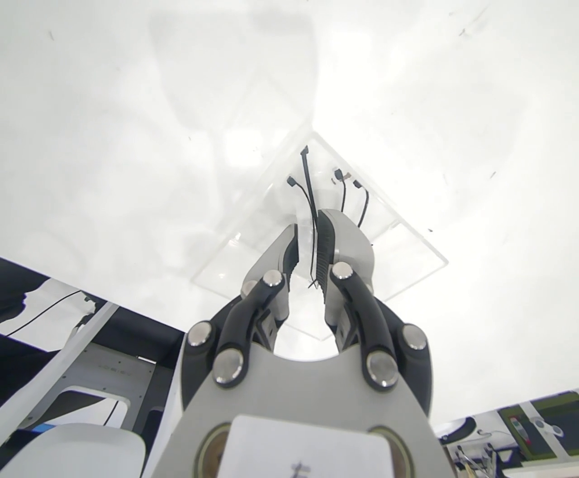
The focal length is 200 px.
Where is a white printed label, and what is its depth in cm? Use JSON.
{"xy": [262, 447], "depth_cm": 4.1}
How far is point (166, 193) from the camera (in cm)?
12.0
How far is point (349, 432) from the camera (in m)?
0.043
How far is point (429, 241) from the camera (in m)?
0.147
